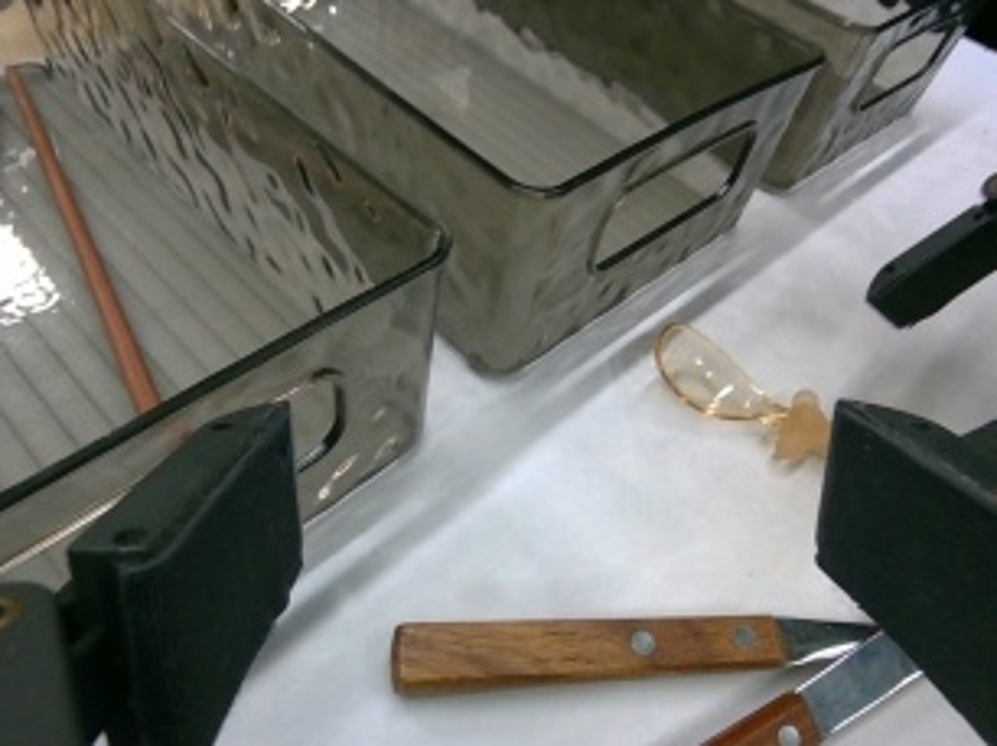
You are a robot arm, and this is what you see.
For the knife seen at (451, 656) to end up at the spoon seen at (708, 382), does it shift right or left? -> Right
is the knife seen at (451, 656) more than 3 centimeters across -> No
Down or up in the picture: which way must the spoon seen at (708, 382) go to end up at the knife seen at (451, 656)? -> Down
